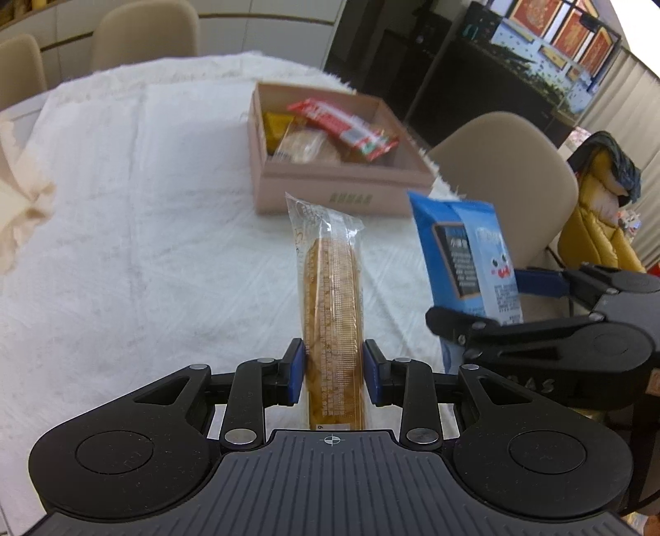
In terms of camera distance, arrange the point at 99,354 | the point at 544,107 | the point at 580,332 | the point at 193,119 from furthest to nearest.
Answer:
the point at 544,107 → the point at 193,119 → the point at 99,354 → the point at 580,332

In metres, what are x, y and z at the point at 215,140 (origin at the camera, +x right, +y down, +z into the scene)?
(-0.153, -0.177, 0.372)

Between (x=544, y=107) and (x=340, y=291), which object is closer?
(x=340, y=291)

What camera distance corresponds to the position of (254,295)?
0.888 feet

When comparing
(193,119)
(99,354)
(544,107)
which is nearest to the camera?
(99,354)

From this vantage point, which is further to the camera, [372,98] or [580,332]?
[372,98]

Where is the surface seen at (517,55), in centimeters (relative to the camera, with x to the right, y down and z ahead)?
(127.3, -146.2, 140.5)

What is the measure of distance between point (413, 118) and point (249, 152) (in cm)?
233.8

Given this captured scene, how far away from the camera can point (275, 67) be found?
1.823 feet

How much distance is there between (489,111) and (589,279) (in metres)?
2.04

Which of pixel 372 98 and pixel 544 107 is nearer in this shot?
pixel 372 98

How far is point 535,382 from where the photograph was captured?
0.10 m

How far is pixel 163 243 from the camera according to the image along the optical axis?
0.27 m

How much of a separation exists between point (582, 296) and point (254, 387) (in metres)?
0.22

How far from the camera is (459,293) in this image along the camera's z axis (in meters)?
0.18

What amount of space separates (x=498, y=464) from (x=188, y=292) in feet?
0.86

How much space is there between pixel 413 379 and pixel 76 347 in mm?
263

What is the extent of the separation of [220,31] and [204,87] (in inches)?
35.02

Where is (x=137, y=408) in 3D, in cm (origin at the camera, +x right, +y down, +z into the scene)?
(-4.9, 3.5, 6.2)

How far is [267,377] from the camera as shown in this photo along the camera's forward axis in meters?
0.10

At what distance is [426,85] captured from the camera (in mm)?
2011

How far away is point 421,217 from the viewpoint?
198 mm

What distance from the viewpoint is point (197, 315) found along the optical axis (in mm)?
245
